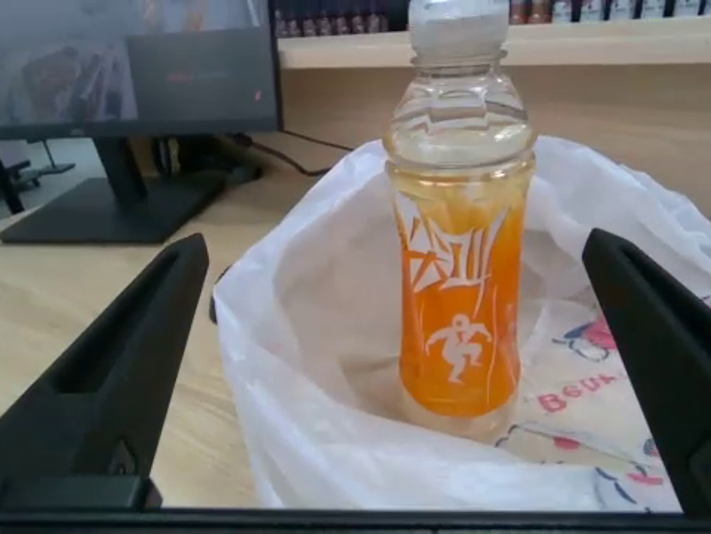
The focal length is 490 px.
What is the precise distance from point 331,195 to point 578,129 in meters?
0.343

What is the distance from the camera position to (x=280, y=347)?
0.812ft

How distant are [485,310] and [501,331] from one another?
1.8 cm

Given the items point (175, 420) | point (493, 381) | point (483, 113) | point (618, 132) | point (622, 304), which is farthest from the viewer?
point (618, 132)

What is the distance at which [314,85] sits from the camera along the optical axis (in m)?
0.596

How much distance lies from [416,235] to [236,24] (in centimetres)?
38.2

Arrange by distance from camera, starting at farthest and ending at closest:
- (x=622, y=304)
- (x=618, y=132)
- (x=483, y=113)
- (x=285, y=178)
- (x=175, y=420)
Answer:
(x=285, y=178), (x=618, y=132), (x=175, y=420), (x=483, y=113), (x=622, y=304)

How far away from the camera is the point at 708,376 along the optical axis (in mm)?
78

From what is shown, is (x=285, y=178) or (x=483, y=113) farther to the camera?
(x=285, y=178)

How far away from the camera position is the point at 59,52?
545mm

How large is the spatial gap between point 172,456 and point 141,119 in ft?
1.257

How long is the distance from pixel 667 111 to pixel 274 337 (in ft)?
1.392

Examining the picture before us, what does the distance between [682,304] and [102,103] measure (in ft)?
1.969

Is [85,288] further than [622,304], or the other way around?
[85,288]

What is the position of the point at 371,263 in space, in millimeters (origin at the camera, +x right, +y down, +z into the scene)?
(10, -2, 291)

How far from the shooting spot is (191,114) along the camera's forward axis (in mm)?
516

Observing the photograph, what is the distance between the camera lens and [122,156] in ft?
2.070

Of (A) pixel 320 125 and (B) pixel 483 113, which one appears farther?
(A) pixel 320 125

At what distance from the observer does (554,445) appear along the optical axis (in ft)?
0.872

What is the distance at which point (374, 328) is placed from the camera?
0.318 m

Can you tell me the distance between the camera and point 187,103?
514mm

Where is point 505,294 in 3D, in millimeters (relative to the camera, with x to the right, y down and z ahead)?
(71, 13, 225)

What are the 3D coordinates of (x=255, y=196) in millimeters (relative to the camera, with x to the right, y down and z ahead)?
(-138, -97, 671)
